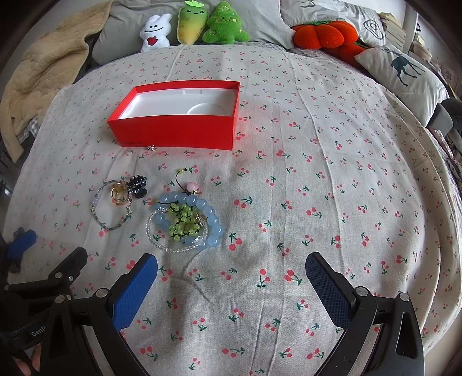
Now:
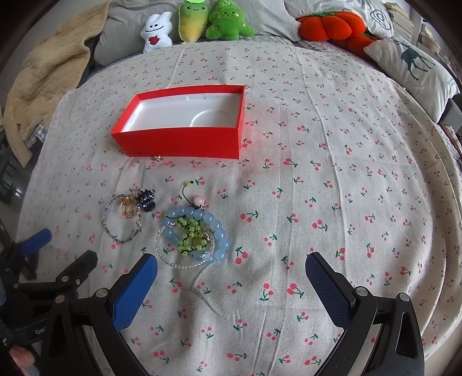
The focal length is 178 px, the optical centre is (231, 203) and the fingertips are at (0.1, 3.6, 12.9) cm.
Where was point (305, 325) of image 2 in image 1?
[306, 314]
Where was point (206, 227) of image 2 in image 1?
[199, 213]
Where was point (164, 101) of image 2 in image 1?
[160, 94]
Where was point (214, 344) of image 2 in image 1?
[208, 338]
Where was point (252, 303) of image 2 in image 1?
[249, 290]
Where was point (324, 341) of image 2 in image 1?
[326, 331]
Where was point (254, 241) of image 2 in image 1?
[248, 227]
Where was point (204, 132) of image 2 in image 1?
[200, 119]
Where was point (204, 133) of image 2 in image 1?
[200, 121]
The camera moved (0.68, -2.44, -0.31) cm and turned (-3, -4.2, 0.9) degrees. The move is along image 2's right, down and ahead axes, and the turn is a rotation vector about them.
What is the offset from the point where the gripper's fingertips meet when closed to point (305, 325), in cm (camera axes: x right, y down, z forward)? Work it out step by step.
In image 1: (306, 314)
Lens distortion: too large to triangulate
Depth by eye ≈ 12.9 cm
Right of the camera ≈ 7.0 cm
Down from the camera ≈ 11.5 cm
From the fingertips = (right, down, depth) - fingertips = (7.0, 11.5, 12.9) - (0.1, 3.6, 12.9) = (6.9, 7.9, 0.0) cm
If I closed now, would that point be between the fingertips? no
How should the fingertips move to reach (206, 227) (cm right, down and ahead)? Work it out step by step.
In image 1: (199, 213)
Lens distortion: small
Without the rotation = (199, 213) rotated by (3, 4.2, -0.9) degrees = (212, 204)
Shift in y = 204 - 227 = -23 px
Pixels from centre = 204 - 203 = 1 px
Depth = (focal length × move down - pixels from centre × move ahead) / shift = (178 × (-2.44) - 1 × (-0.31)) / (-23) = (-434.32 - (-0.31)) / (-23) = -434.01 / (-23) = 18.9 cm
Right of the camera ≈ -2.8 cm
Down from the camera ≈ 2.6 cm
From the fingertips = (right, down, depth) - fingertips = (-2.8, 2.6, 18.9) - (0.1, 3.6, 12.9) = (-2.9, -1.0, 6.0) cm
If I closed now, would that point be between the fingertips? no
